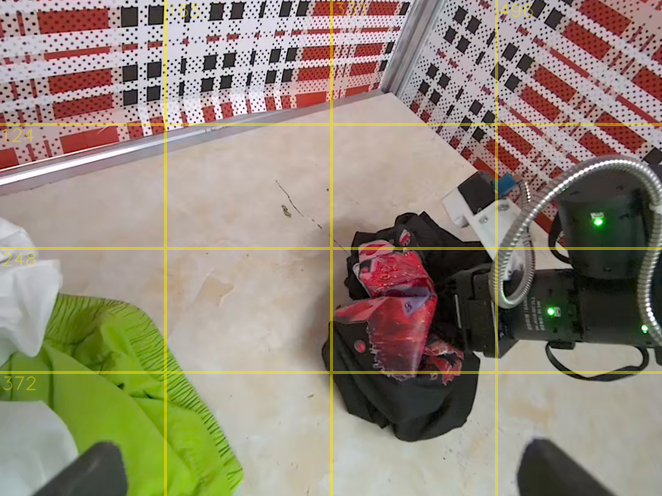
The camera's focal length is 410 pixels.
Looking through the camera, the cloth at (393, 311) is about 35.2 cm away.
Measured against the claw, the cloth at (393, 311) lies right.
